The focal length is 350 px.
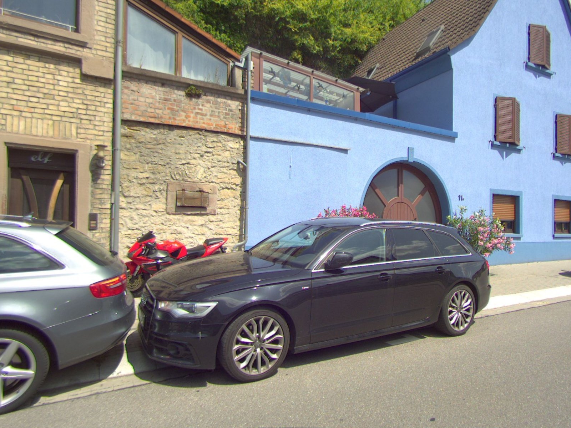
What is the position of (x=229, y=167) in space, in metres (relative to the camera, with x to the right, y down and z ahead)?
(-1.17, -0.93, 7.37)

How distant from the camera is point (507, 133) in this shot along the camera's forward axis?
1149 cm

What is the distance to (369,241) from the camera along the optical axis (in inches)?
176

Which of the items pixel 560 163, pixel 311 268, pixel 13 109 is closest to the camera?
pixel 311 268

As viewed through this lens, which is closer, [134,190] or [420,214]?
[134,190]

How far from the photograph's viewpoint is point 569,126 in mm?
13640

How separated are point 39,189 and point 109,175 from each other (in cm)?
103

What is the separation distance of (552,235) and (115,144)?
14.9m

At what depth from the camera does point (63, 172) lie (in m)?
5.83

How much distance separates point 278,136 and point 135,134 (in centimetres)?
298

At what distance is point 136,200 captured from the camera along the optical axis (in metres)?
6.61

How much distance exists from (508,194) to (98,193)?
12.6 meters

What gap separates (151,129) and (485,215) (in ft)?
29.9

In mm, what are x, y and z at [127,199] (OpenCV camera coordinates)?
(-2926, -266, 6575)

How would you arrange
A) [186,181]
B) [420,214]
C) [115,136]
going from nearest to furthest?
[115,136], [186,181], [420,214]

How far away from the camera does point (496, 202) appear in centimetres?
1184

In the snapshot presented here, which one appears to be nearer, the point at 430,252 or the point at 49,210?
the point at 430,252

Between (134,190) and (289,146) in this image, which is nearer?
(134,190)

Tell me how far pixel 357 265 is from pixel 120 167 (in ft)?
15.2

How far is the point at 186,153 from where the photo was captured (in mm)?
6962

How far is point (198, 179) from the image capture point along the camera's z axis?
7080 mm

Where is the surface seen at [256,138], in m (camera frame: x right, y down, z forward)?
(-0.64, -1.58, 7.66)

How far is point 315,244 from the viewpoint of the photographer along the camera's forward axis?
5.35m
